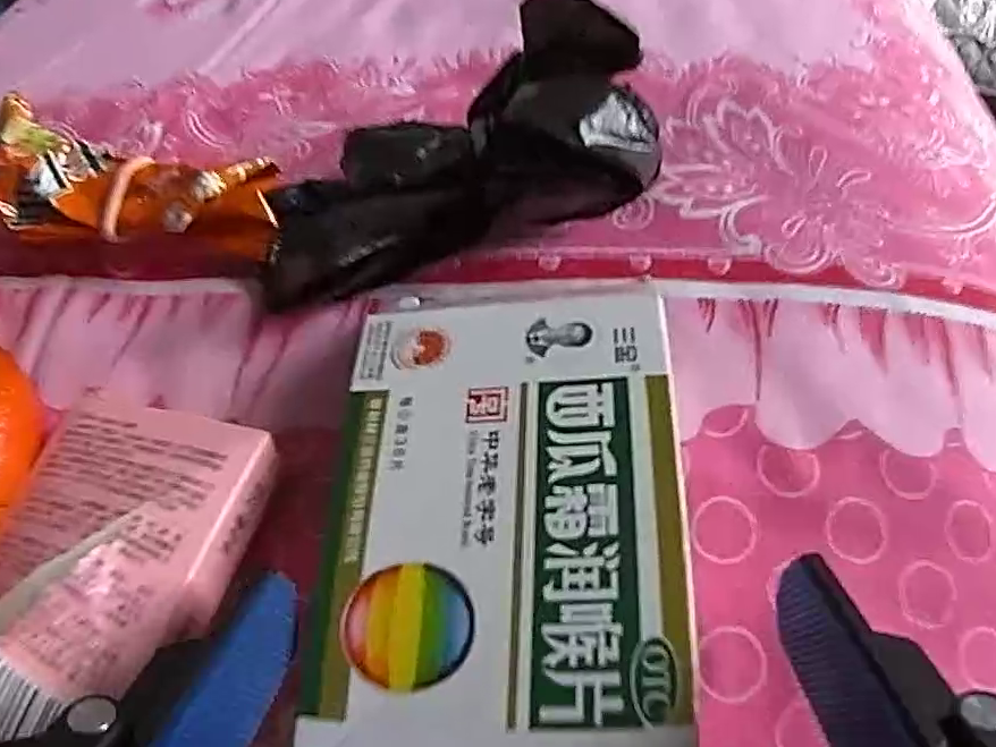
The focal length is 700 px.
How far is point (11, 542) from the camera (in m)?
0.119
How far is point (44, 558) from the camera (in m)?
0.115
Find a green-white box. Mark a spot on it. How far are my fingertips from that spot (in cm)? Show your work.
Where the fingertips would meet: at (540, 578), depth ≈ 12.9 cm
Green-white box: at (509, 535), depth ≈ 11.2 cm
Forward = object depth − fingertip depth = 11.2 − 12.9 = -1.7 cm
Right of the fingertips ≈ -0.5 cm
Down from the fingertips ≈ -1.2 cm
Straight-line distance = √(forward² + right² + down²) = √((-1.7)² + (-0.5)² + (-1.2)²) = 2.1 cm
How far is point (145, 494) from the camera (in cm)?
12.6
